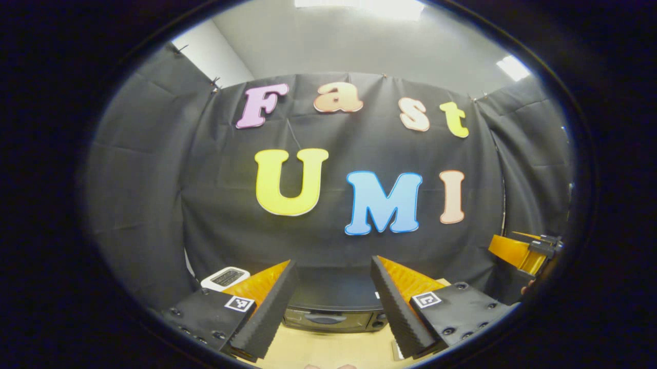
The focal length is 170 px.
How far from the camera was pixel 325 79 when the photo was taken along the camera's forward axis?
831 mm

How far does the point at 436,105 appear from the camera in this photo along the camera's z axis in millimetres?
762

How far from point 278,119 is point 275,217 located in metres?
0.592

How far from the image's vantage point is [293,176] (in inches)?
30.28

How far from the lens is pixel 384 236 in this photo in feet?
2.340

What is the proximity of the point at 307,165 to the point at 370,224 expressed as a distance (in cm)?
43.0

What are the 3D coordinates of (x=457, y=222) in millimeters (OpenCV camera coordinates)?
(715, 226, 692)

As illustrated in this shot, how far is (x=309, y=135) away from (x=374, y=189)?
1.448 ft

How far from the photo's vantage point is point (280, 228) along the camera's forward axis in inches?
29.07

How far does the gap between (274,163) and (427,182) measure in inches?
30.33

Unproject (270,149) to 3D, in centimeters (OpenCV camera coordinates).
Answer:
(-30.2, -22.0, 78.3)

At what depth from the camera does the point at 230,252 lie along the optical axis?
0.732m

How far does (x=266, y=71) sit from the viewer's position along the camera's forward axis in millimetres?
1945

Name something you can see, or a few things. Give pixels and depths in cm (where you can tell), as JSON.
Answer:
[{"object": "oven", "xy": [334, 307]}, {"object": "toaster", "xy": [225, 277], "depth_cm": 43.4}]

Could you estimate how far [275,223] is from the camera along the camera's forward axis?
74.1 cm
